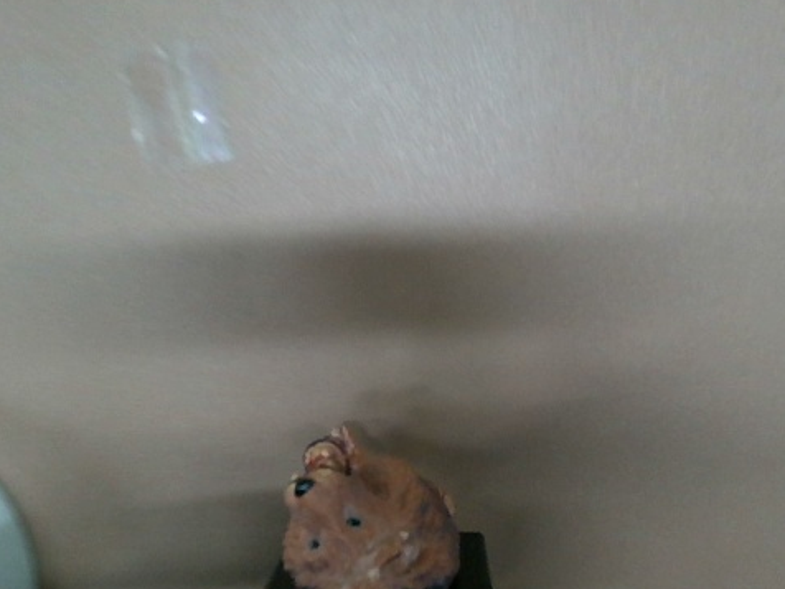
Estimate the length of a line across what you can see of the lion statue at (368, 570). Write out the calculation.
Physical size ≈ 3.2 cm
Edge pixels: (286, 570), (457, 570)
Size in the image = 457 - 286 = 171 px
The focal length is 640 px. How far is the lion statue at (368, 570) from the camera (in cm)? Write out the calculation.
Distance from the camera = focal length · physical size / size in the image = 640 · 3.2 / 171 = 12.0 cm
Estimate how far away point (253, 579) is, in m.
0.196
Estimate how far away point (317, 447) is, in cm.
12.8
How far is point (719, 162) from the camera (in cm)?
17.2
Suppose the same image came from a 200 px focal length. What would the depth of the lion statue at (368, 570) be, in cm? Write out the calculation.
Distance from the camera = focal length · physical size / size in the image = 200 · 3.2 / 171 = 3.7 cm
